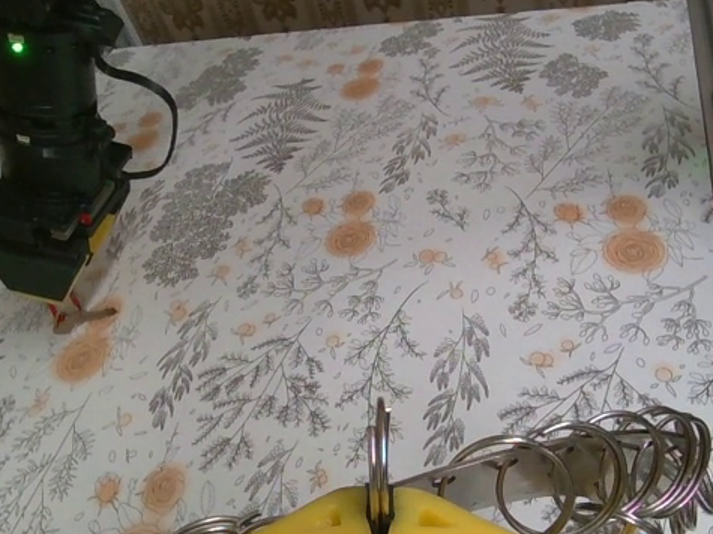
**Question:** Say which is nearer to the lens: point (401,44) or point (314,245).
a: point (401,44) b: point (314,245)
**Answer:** b

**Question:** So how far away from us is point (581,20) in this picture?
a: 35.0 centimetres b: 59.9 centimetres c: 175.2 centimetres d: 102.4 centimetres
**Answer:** b

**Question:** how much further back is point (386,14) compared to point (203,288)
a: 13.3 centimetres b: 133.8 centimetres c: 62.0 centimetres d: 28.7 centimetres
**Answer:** d

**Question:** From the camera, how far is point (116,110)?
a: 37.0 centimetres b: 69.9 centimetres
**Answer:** b

